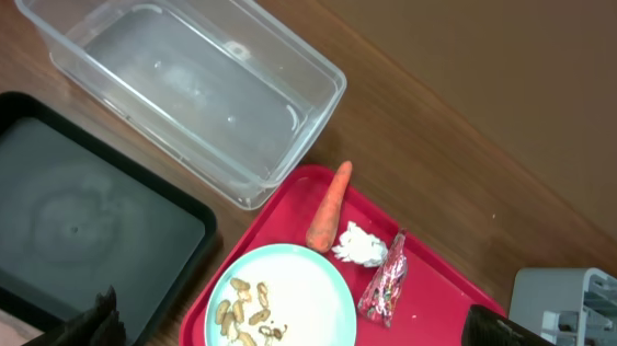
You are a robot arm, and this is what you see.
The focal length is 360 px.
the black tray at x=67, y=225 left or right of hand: left
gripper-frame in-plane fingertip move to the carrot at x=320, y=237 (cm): right 3.4; down 17.0
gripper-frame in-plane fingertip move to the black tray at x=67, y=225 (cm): left 25.0; down 12.6
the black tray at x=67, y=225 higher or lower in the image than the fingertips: higher
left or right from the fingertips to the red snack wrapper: right
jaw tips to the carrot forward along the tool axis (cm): 31.2
